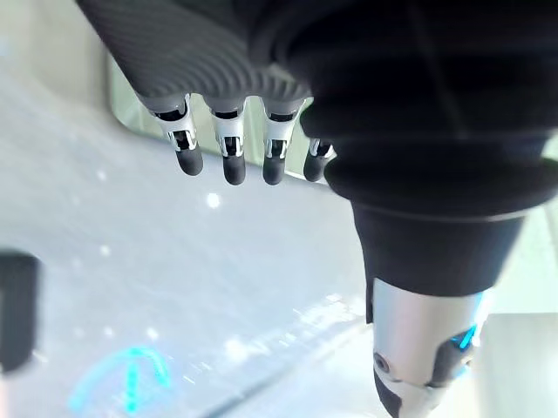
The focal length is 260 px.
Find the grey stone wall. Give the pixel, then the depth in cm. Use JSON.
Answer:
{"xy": [130, 288], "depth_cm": 11.8}

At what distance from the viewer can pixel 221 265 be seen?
151 millimetres

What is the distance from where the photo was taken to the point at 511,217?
5.0cm

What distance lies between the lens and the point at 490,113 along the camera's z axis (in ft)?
0.144

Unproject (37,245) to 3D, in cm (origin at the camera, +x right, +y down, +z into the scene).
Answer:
(-9.2, 1.1, 9.9)

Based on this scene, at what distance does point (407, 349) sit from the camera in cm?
7.3

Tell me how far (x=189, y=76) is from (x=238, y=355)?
13.6 centimetres

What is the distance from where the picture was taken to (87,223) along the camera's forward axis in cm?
11.1

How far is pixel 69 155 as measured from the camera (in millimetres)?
113

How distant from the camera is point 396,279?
0.062m

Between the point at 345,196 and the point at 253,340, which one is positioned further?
the point at 253,340

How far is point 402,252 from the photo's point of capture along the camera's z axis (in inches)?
2.20

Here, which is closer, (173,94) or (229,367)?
(173,94)

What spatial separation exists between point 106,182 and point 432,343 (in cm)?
13.9

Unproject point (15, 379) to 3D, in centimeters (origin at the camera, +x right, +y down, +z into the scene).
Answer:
(-9.4, 5.7, 9.0)

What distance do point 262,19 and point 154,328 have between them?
0.126 metres

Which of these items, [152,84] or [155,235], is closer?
[152,84]

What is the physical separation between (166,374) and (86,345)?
37 mm
